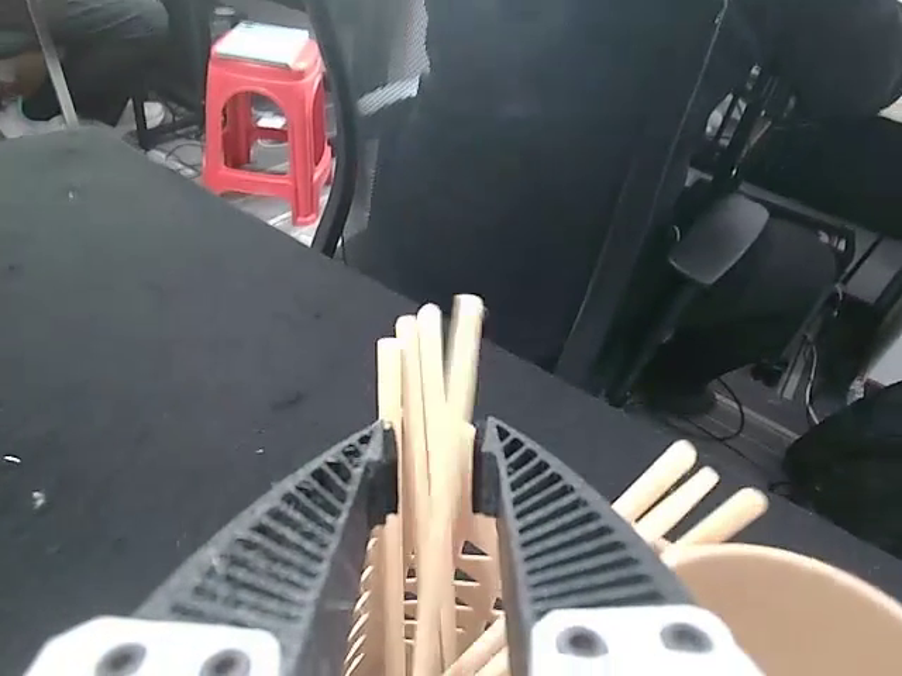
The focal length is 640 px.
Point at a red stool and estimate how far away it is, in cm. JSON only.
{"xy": [292, 88], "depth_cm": 147.2}
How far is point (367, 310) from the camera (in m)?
0.420
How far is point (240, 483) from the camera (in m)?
0.317
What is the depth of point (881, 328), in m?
1.476
